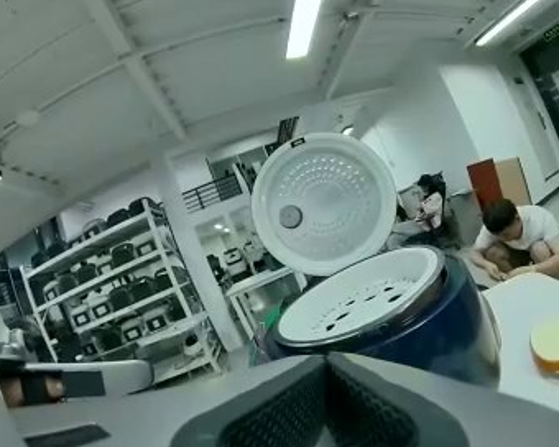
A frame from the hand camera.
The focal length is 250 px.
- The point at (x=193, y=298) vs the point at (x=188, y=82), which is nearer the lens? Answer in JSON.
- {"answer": "point at (x=188, y=82)"}
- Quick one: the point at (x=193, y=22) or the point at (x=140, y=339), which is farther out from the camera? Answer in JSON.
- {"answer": "point at (x=140, y=339)"}
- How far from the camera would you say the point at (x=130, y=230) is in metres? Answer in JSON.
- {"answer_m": 2.8}
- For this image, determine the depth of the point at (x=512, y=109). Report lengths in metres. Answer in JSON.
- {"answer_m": 2.5}
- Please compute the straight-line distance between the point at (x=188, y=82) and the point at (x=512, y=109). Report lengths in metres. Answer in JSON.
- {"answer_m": 4.4}
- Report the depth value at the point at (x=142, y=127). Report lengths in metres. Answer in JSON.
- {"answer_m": 2.8}
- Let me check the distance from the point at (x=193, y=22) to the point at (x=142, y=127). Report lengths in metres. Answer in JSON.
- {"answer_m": 1.5}
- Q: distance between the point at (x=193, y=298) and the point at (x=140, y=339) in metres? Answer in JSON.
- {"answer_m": 0.8}
